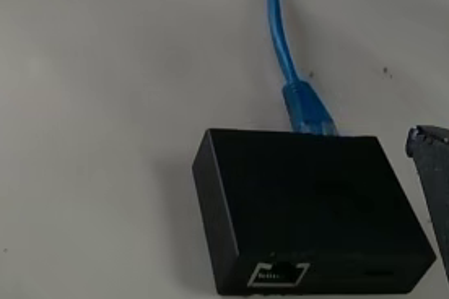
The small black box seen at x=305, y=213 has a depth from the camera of sixteen centimetres.
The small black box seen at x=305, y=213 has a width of six centimetres.
